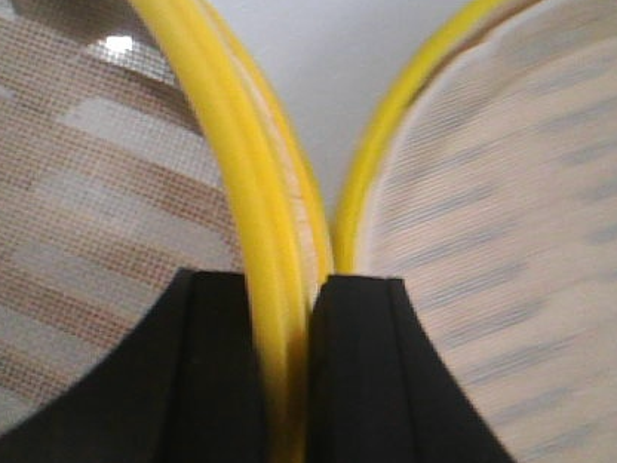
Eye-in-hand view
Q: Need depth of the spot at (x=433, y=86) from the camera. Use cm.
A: 24.0 cm
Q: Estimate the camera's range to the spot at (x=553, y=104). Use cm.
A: 25.4 cm
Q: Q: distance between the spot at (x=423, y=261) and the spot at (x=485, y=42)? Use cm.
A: 7.7 cm
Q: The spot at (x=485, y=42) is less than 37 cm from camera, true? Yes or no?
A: Yes
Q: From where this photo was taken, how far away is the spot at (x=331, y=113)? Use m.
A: 0.285 m
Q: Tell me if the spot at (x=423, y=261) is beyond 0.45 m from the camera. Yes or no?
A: No
